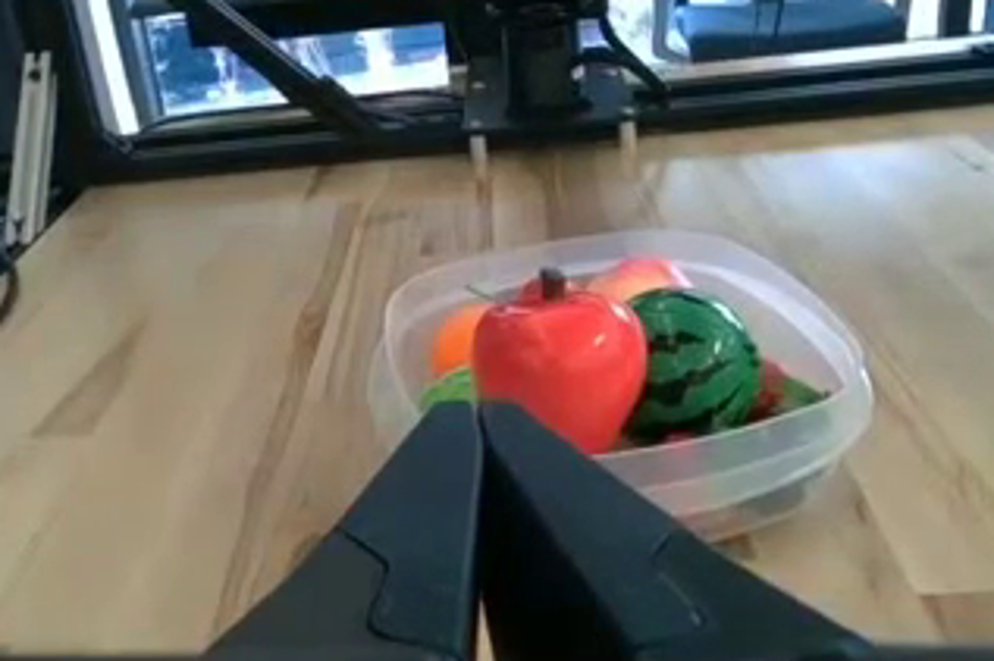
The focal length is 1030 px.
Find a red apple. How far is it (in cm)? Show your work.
Location: (562, 346)
Edges: (481, 320), (637, 394)
Span in the image = √((637 − 481)² + (394 − 320)²) = 173 px
True span ≈ 5.6 cm
Distance from the camera = focal length × true span / span in the image = 1030 × 5.6 / 173 = 33.3 cm
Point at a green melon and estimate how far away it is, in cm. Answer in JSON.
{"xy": [700, 390], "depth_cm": 34.5}
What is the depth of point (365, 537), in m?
0.074
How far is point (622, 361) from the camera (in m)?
0.329
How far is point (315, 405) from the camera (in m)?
0.462
